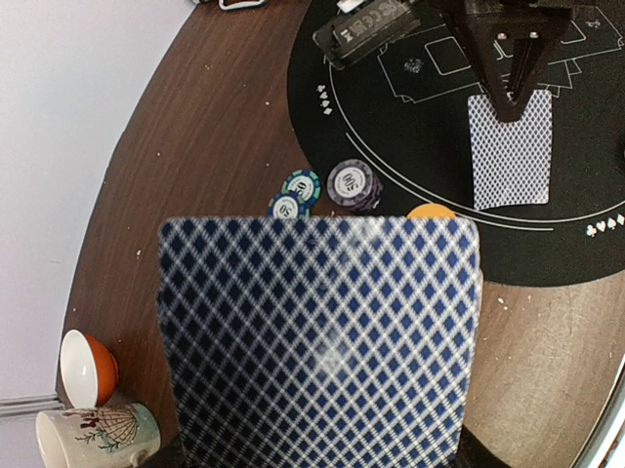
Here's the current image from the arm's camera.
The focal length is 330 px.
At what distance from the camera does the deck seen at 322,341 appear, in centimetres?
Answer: That's 5.8 centimetres.
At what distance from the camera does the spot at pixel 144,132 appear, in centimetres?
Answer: That's 43.5 centimetres.
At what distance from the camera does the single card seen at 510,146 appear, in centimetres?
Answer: That's 19.3 centimetres.
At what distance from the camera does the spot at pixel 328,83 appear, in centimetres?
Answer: That's 31.6 centimetres.
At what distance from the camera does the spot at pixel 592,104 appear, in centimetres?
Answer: That's 21.1 centimetres.
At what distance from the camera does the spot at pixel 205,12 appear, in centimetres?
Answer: That's 44.7 centimetres.
